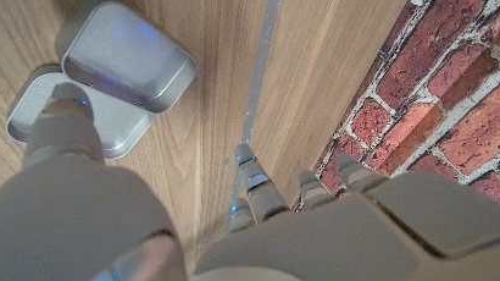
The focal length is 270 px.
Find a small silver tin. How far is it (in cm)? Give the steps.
Position in the image: (120, 56)
Endpoints: (67, 19), (177, 99)
Size in pixels = sqrt((177 - 67)**2 + (99 - 19)**2) = 136 px
Actual size ~ 9.8 cm
Distance = focal length * actual size / size in pixels = 270 * 9.8 / 136 = 19.5 cm
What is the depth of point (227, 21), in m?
0.240
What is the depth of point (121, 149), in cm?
26.4
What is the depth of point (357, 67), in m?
0.451
